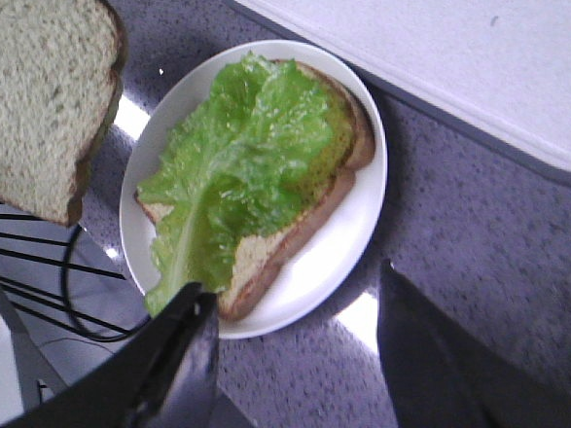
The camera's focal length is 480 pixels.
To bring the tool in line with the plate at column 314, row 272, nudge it right.
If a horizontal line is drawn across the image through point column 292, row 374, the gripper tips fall above it.
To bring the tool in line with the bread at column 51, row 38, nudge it left.
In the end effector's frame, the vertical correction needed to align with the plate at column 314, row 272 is 6.7 cm down.
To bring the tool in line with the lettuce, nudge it left.
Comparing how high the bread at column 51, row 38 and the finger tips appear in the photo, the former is higher.
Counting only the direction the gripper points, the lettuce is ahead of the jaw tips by 14.4 cm.
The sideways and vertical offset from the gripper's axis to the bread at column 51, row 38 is 13.2 cm left and 5.2 cm up.
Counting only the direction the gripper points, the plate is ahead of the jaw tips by 13.0 cm.
